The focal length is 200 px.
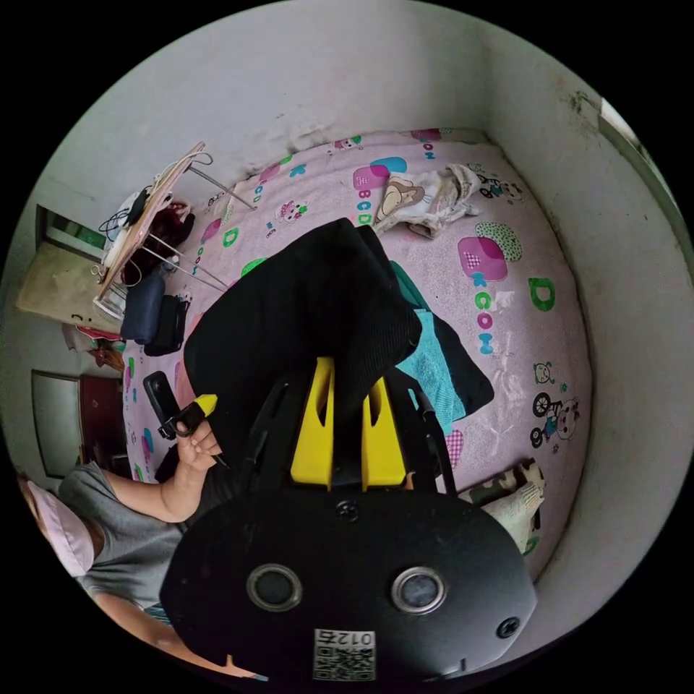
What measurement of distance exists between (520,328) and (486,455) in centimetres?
34.4

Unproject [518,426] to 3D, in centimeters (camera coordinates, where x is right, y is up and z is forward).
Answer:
(44.9, -18.4, 39.5)

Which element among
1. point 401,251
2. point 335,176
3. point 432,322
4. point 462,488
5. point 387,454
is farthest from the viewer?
point 335,176

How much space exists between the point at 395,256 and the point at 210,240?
0.973 m

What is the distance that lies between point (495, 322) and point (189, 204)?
1.809m

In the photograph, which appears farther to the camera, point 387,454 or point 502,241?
point 502,241

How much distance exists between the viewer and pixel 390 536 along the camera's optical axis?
0.038 metres

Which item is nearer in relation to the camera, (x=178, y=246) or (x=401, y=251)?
(x=401, y=251)

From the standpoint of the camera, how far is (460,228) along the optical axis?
1.658 ft

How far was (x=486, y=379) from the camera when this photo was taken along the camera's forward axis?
0.325 meters

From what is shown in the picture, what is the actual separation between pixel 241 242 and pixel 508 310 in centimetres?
102.7

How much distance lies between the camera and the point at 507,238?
45.6 cm

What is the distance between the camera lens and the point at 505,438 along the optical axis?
0.403 metres

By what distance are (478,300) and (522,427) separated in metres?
0.358

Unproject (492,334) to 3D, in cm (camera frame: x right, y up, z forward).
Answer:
(38.3, 5.5, 44.9)

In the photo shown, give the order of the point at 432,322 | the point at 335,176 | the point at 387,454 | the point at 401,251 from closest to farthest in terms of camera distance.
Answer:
1. the point at 387,454
2. the point at 432,322
3. the point at 401,251
4. the point at 335,176

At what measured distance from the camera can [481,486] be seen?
1.234 ft

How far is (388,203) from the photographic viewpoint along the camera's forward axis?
0.566 meters

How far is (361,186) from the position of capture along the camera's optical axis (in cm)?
62.8

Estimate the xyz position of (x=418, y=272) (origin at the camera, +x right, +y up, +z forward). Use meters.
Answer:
(0.208, 0.234, 0.527)

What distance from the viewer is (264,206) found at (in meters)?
0.762

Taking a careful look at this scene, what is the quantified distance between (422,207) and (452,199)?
0.106 meters

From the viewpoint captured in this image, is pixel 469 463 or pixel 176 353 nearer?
pixel 469 463
